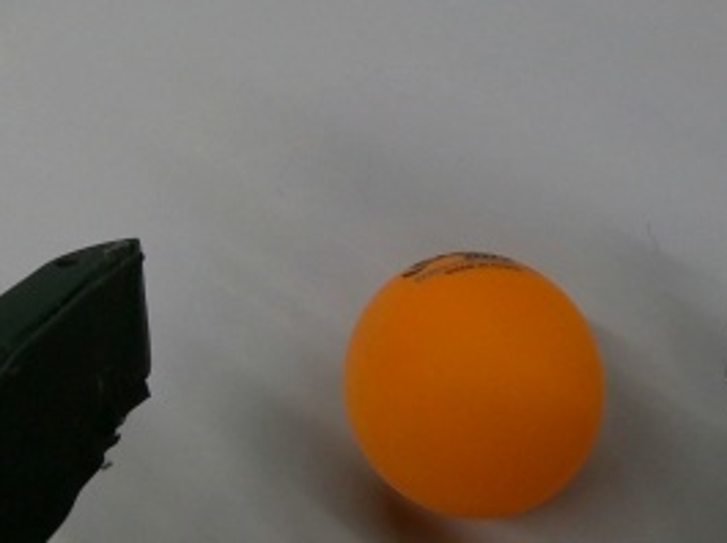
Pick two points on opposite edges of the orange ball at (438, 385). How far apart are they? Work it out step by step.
Real size ~ 3.8 cm
Edges: (347, 385), (602, 385)
Size in pixels = 602 - 347 = 255 px
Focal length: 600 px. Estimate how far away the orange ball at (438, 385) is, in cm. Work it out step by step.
Depth = focal length * real size / size in pixels = 600 * 3.8 / 255 = 8.9 cm
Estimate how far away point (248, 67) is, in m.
0.17
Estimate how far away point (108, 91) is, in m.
0.17
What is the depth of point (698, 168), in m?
0.14
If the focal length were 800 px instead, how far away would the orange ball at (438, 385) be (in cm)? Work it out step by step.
Depth = focal length * real size / size in pixels = 800 * 3.8 / 255 = 11.9 cm
